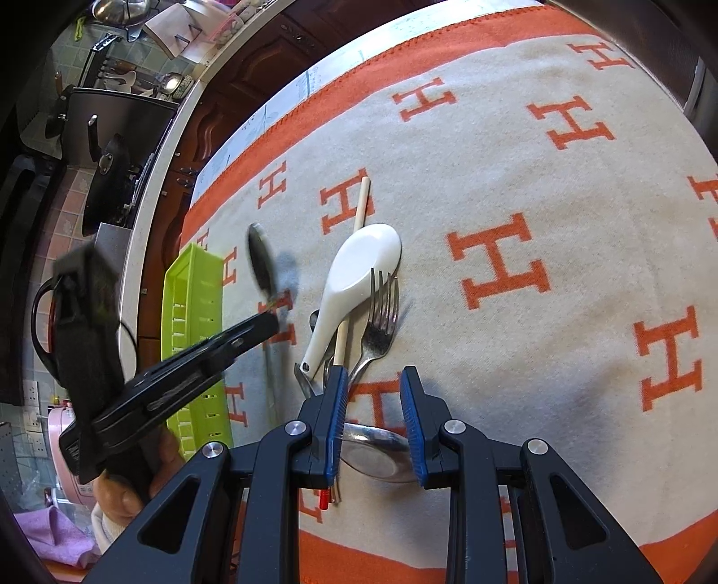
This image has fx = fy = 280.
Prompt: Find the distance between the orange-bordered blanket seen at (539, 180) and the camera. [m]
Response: 0.12 meters

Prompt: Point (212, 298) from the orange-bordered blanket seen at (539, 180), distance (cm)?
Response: 31 centimeters

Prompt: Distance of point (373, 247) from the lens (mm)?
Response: 162 millimeters

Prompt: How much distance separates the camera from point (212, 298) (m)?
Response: 0.27 meters

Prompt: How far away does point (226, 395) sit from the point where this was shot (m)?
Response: 0.26 meters

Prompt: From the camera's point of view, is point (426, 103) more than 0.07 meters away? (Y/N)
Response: Y

